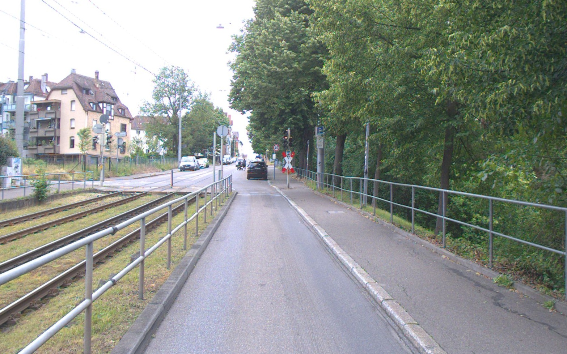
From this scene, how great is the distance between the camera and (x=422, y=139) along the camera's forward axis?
524 inches

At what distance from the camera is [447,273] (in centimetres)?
811

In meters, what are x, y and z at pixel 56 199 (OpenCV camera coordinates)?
(-10.45, 0.97, 26.83)

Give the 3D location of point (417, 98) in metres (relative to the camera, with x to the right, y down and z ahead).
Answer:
(3.00, -1.68, 13.16)

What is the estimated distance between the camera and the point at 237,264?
918 centimetres

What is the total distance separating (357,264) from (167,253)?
10.9 ft

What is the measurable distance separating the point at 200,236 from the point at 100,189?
2248cm

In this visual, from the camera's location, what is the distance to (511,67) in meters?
5.78

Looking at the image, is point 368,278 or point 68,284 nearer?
point 368,278

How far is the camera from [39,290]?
32.5ft

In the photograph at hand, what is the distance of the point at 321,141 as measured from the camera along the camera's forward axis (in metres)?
33.8

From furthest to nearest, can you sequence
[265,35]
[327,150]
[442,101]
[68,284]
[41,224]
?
[327,150], [265,35], [41,224], [68,284], [442,101]

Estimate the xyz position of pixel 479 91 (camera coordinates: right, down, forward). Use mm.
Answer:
(1967, -822, 5867)

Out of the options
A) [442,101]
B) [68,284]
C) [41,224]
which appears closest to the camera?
[442,101]

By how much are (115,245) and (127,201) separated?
1373 centimetres

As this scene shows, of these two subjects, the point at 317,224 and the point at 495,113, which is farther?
the point at 317,224

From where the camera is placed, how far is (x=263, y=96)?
28020 millimetres

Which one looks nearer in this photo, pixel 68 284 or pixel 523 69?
pixel 523 69

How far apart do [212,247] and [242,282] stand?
11.6ft

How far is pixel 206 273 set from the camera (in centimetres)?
839

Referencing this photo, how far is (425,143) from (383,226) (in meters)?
2.25

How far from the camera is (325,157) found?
111ft

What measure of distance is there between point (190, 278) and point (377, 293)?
2502 millimetres
